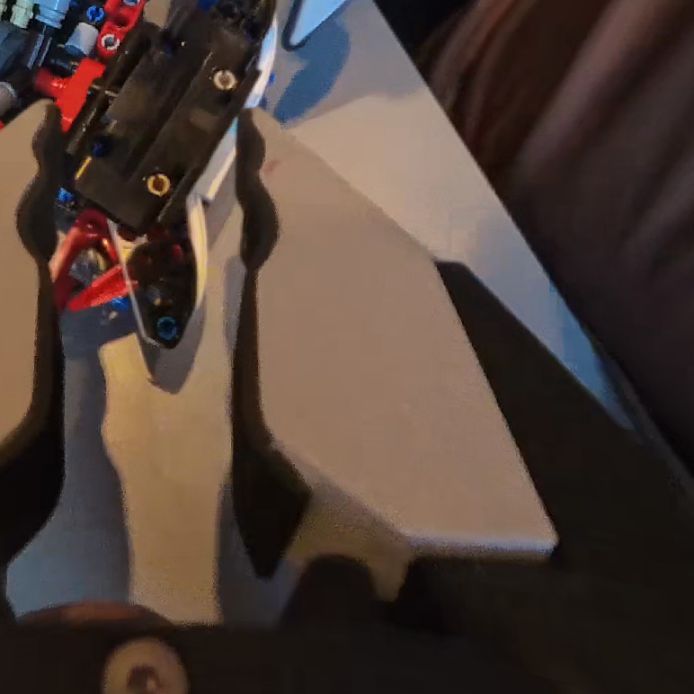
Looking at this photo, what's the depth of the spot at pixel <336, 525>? Measured from the camera, the spot at pixel <336, 525> is 7 centimeters away.
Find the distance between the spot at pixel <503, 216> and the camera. From the lens, the spot at pixel <503, 216> is about 23 centimeters away.
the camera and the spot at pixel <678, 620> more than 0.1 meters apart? no
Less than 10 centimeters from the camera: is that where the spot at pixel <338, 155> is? no
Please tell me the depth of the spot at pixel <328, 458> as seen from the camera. The estimated depth of the spot at pixel <328, 458> from the camera is 8 centimeters.
